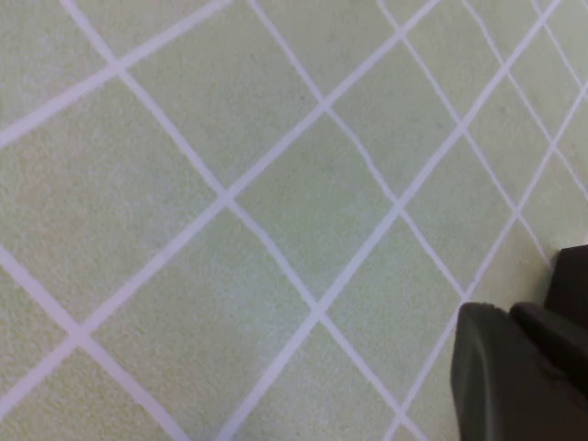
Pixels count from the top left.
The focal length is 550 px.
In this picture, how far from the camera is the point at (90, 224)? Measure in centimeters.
Approximately 11.5 cm.
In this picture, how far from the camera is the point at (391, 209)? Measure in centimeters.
Approximately 16.7 cm.
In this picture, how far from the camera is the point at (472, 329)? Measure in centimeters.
Approximately 10.7 cm.
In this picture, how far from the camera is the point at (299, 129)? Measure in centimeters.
Approximately 15.3 cm.
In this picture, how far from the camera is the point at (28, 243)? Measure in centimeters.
Approximately 10.8 cm.
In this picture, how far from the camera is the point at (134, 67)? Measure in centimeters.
Approximately 12.8 cm.
